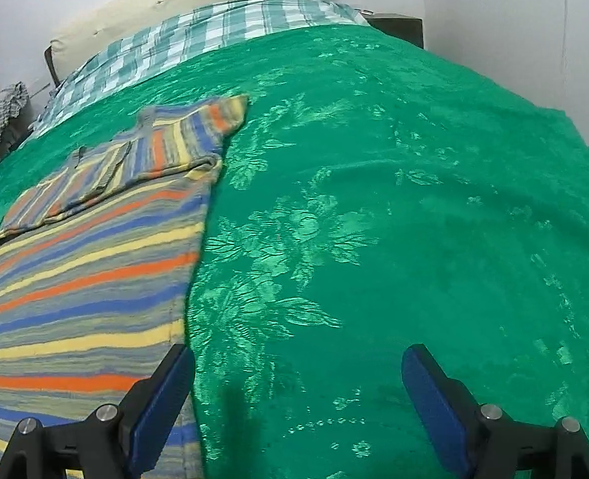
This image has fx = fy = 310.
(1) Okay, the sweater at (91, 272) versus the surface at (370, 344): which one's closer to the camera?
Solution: The surface at (370, 344)
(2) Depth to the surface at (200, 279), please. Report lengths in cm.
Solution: About 18.5 cm
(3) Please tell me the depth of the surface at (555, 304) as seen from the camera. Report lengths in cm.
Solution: About 12.1 cm
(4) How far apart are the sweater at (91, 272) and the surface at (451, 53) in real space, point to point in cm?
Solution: About 192.3 cm
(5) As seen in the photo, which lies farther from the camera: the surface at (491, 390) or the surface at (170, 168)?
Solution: The surface at (170, 168)
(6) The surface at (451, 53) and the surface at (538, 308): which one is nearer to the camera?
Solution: The surface at (538, 308)
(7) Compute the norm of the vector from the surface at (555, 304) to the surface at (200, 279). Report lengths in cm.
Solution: About 21.0 cm
